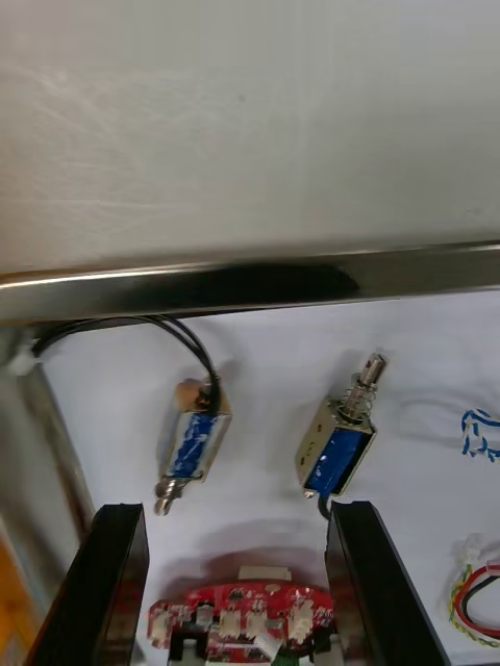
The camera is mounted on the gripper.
Input: Estimate how far from the lens the spot at pixel (360, 491) is. A rough figure will do.
Output: 16 cm
Input: Estimate how far from the lens the spot at pixel (95, 199) is. A rough figure will do.
Output: 11 cm
Input: Estimate how far from the lens the spot at pixel (78, 433) is. A rough figure will do.
Output: 14 cm
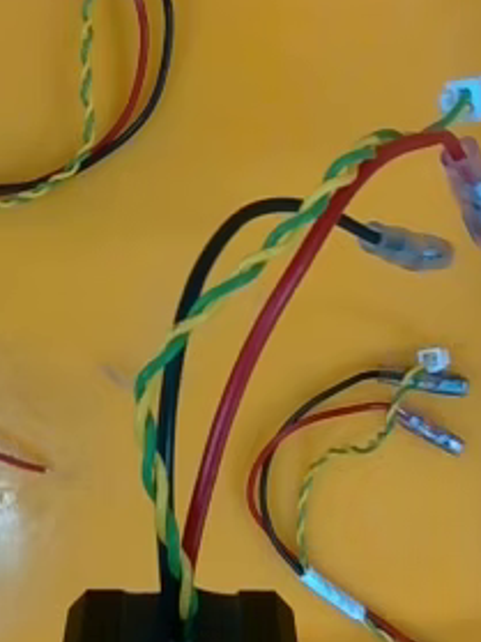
Input: Estimate how far from the lens the spot at pixel (396, 37) is. A rough figure will do.
Output: 20 cm
Input: Estimate how far from the lens the spot at pixel (376, 357) is. A rough figure will do.
Output: 24 cm
Input: Estimate how far from the lens the spot at pixel (429, 560) is. A rough figure will do.
Output: 28 cm
